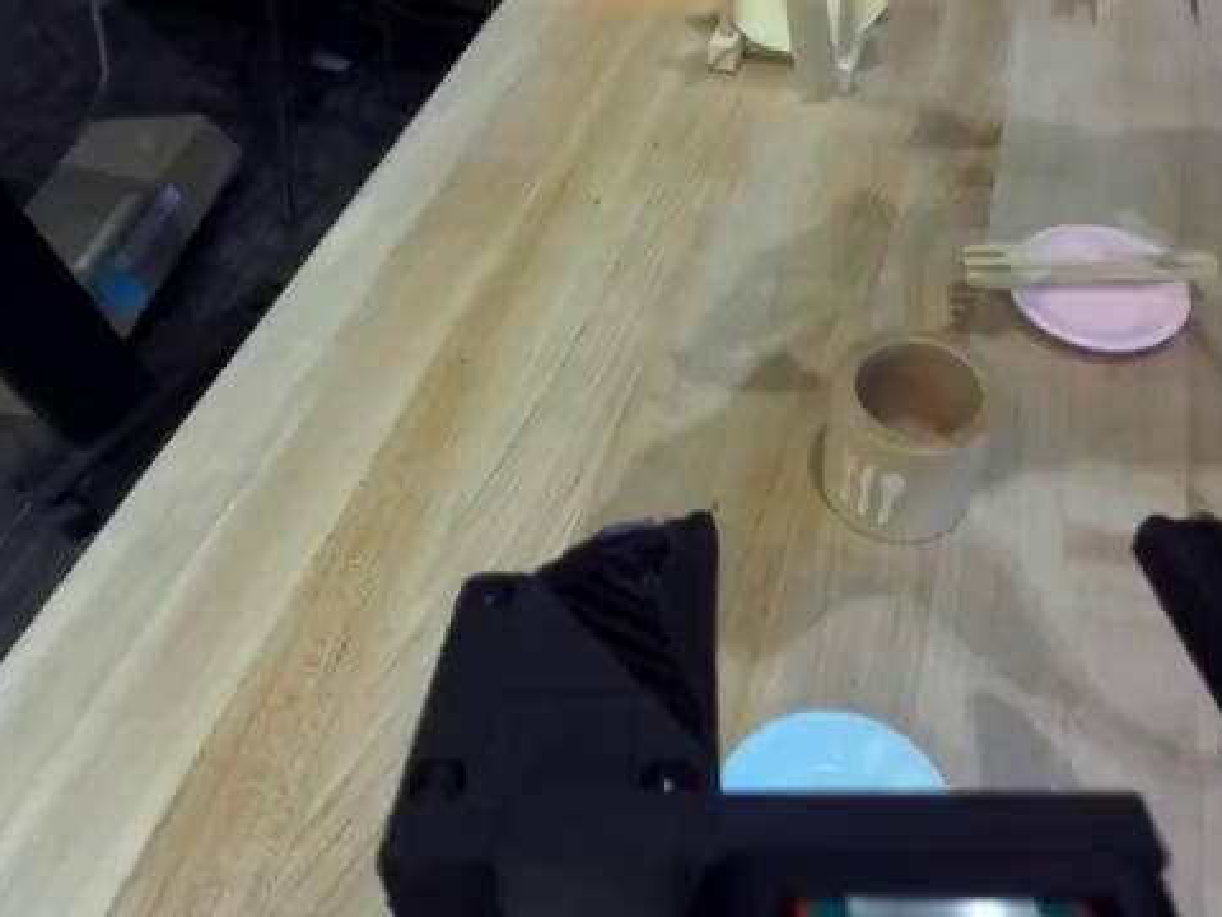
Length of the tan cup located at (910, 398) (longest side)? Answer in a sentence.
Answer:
I'd put the tan cup located at (910, 398) at 77 mm.
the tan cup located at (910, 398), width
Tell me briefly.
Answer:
Probably around 54 mm.
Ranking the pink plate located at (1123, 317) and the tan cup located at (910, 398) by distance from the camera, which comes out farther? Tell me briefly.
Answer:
The pink plate, by depth.
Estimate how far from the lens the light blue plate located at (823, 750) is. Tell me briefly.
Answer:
Roughly 300 mm from the viewpoint.
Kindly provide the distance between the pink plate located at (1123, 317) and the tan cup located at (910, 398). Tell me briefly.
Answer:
About 132 mm, straight-line.
